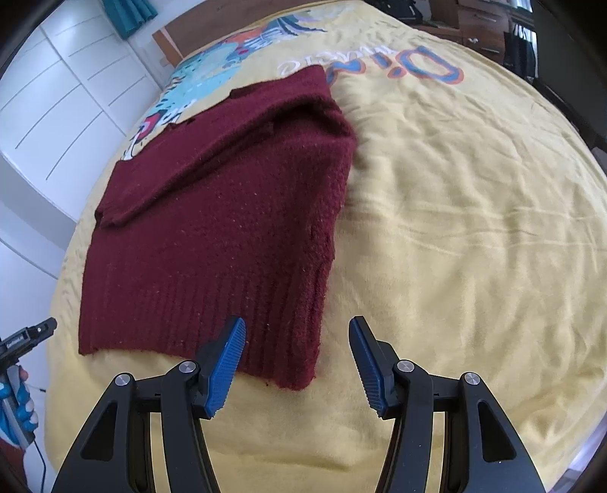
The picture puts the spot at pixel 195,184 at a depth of 26.2 cm.
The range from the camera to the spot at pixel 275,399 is 14.3 cm.
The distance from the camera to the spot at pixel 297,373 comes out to 12.4 cm.
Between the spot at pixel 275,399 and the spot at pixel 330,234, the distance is 12.0 cm.
